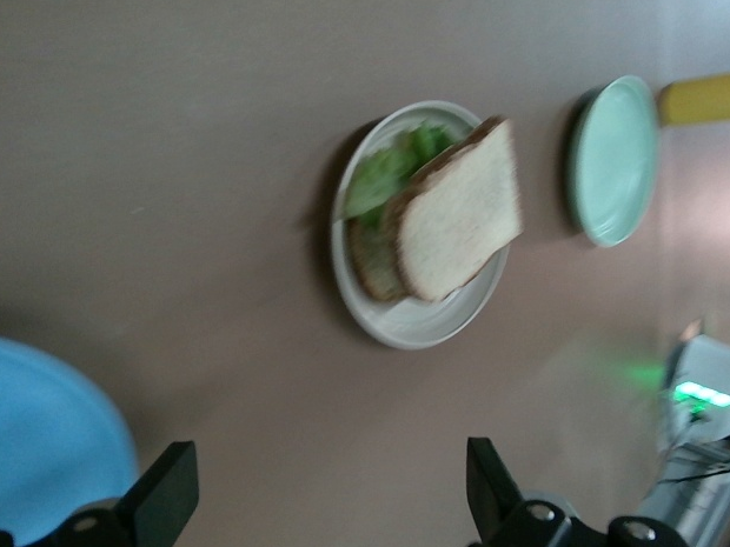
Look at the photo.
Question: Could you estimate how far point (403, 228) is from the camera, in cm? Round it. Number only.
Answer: 31

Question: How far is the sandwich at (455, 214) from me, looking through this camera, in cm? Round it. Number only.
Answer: 34

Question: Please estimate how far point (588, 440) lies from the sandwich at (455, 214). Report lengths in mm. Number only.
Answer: 515

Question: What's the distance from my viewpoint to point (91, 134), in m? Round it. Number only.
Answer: 0.24

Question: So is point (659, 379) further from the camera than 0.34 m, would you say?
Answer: Yep.

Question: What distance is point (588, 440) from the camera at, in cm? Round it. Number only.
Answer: 67

